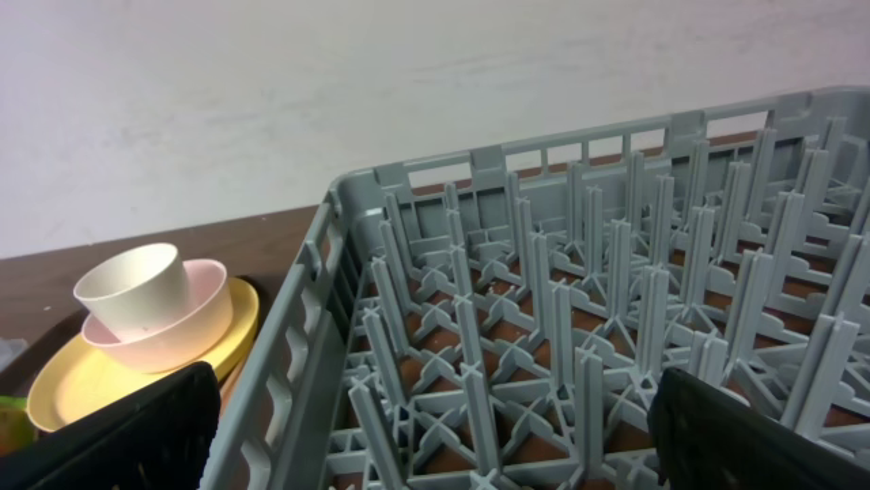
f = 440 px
**Question:** Is the part of the plate at column 83, row 381 lost if only the left half of the frame is kept?
**Answer:** no

**Question:** Where would you grab the cup, its left or right side, to pull it out toward the nearest side edge of the image?
**Answer:** left

**Question:** Does a rightward nudge carry the cup away from the centre or toward the centre of the image?
**Answer:** toward the centre

